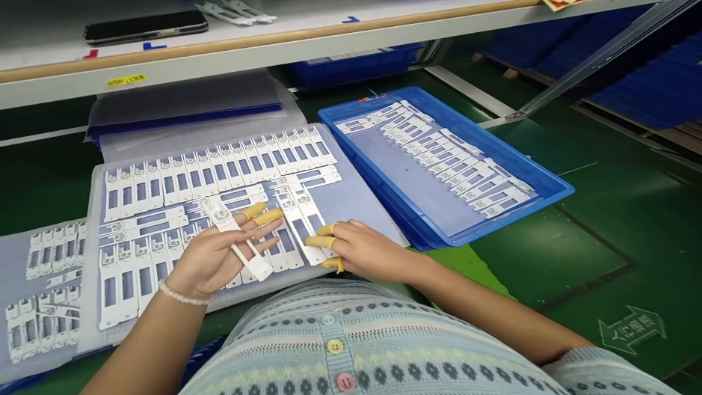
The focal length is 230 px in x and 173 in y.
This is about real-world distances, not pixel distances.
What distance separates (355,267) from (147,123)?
0.66 m

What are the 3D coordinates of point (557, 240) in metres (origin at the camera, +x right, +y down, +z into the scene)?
(1.207, 0.322, 1.794)

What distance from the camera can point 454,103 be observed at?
3.738 feet

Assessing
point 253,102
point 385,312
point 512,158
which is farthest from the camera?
point 512,158

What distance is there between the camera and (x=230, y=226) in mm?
269

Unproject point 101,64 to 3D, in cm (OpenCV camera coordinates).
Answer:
(-31.0, -21.9, 20.6)

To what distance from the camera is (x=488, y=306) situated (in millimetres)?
318

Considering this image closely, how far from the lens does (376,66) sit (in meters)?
1.00

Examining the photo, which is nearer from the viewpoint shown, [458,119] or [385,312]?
[385,312]

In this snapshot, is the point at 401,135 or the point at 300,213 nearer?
the point at 300,213

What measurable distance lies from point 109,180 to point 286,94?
512 mm

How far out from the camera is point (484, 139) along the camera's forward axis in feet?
2.39

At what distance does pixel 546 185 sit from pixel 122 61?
3.006ft

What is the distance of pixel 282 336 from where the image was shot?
0.21 m

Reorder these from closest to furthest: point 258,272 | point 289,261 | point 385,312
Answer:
point 385,312, point 258,272, point 289,261

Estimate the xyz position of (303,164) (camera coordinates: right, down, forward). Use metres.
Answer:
(-0.099, -0.089, 0.471)

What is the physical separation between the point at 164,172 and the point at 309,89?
872 mm

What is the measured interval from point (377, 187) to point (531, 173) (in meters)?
0.39

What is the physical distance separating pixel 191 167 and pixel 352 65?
0.92 metres

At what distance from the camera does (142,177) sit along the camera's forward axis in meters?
0.39

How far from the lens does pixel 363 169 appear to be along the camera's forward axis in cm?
62.9

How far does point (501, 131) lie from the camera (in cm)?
102.6

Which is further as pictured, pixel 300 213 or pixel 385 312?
pixel 300 213
